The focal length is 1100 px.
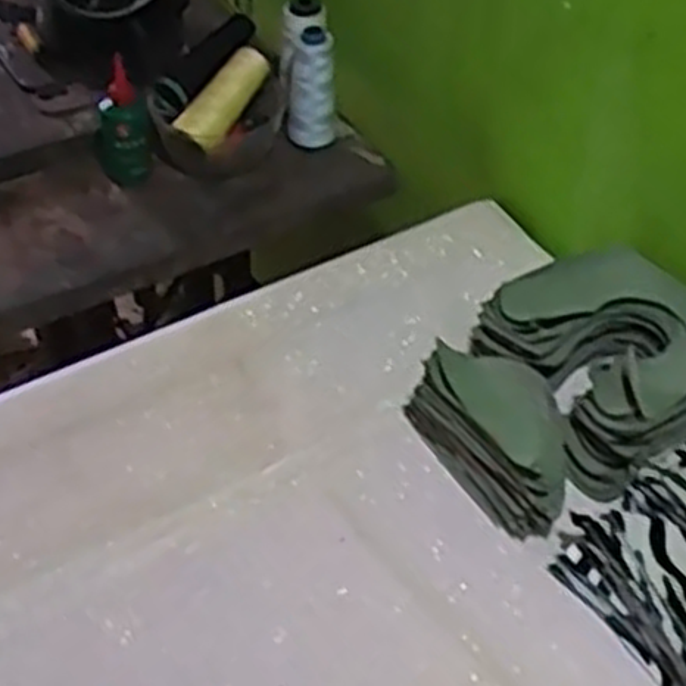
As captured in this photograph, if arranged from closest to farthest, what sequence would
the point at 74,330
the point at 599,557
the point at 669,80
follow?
the point at 599,557 → the point at 669,80 → the point at 74,330

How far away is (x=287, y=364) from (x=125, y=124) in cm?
28.5

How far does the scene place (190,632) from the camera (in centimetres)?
67.5

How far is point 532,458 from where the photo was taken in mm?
682

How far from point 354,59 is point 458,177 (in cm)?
19.7

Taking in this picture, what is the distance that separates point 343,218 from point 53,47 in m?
0.338

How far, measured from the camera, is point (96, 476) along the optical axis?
74.6 cm

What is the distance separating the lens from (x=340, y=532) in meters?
0.732

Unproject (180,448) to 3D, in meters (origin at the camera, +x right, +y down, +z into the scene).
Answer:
(-0.113, 0.073, 0.771)

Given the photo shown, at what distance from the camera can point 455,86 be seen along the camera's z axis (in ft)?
3.222

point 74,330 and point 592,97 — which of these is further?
point 74,330

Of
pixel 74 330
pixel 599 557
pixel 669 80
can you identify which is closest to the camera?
pixel 599 557

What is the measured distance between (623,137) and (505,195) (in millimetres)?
169

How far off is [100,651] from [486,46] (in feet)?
1.897

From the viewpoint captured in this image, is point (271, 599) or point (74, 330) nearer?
point (271, 599)

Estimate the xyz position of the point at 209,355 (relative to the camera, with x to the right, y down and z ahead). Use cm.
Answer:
(-10.0, 0.9, 82.4)

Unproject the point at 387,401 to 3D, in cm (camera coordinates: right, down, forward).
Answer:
(3.2, 4.1, 80.3)

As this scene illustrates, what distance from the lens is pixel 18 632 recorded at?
671 mm

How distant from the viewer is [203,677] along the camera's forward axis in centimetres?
65.0

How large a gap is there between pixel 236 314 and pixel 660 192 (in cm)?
32.9

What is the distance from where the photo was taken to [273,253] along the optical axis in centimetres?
100.2

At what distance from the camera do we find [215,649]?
26.17 inches

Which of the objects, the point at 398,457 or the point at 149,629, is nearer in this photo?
the point at 149,629
